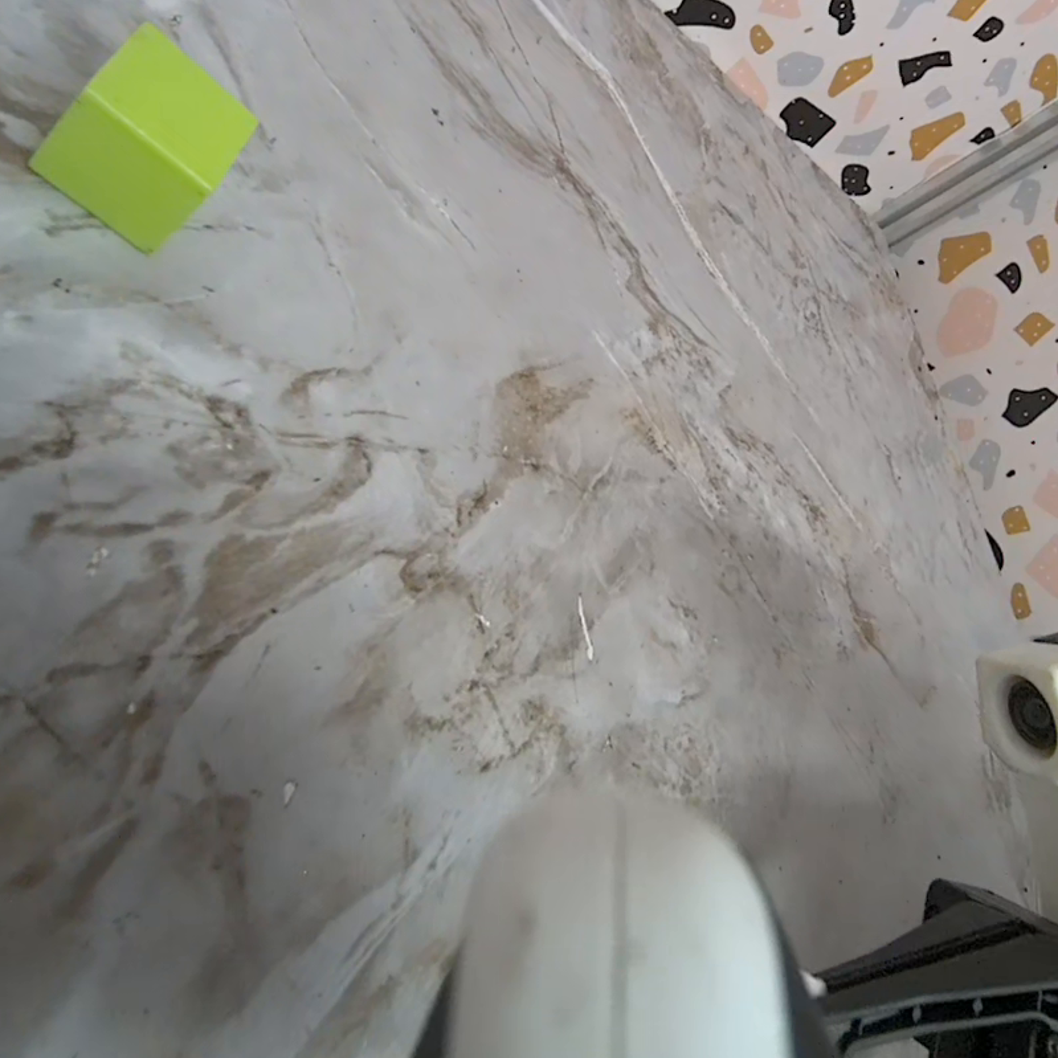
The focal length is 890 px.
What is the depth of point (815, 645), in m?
0.392
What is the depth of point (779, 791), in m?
0.328
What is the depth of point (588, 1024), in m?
0.060
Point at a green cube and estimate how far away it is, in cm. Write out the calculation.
Position in the image: (137, 155)
Endpoints: (93, 212), (203, 71)
Apparent size = sqrt((203 - 93)**2 + (212 - 71)**2) = 179 px
Real size ~ 3.8 cm
Distance = focal length * real size / apparent size = 890 * 3.8 / 179 = 18.9 cm
